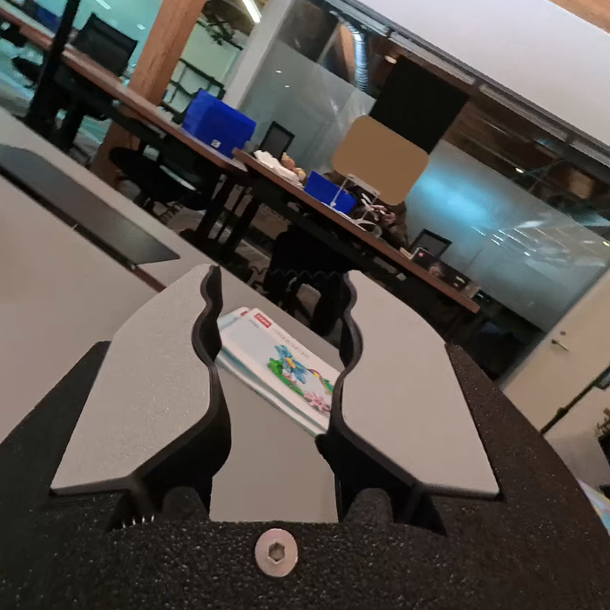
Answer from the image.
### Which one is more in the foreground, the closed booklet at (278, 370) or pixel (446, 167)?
In the comparison between the closed booklet at (278, 370) and pixel (446, 167), the closer to the camera is the closed booklet at (278, 370).

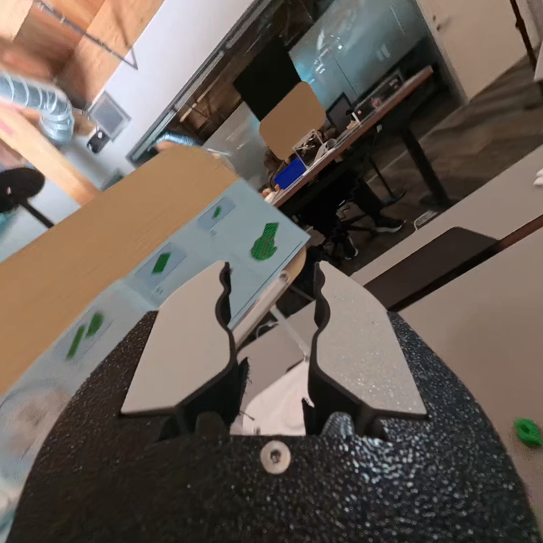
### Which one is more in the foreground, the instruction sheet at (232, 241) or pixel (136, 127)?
In the comparison between the instruction sheet at (232, 241) and pixel (136, 127), the closer to the camera is the instruction sheet at (232, 241).

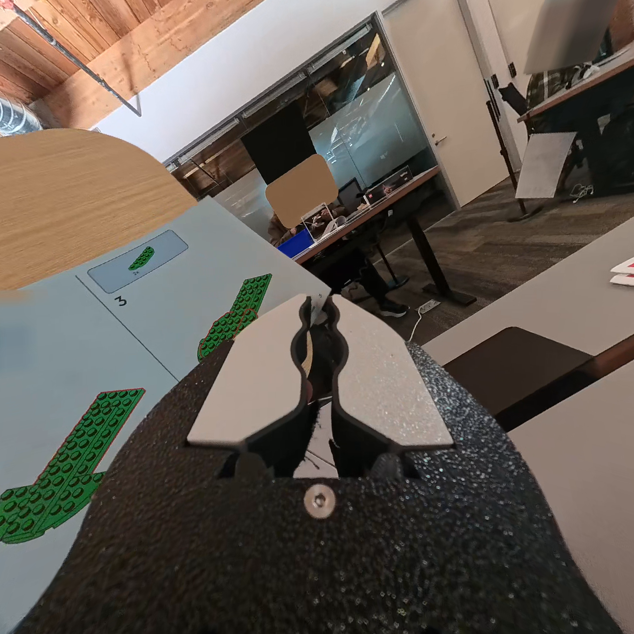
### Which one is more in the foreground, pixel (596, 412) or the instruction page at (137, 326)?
In the comparison between pixel (596, 412) and the instruction page at (137, 326), the closer to the camera is the instruction page at (137, 326).

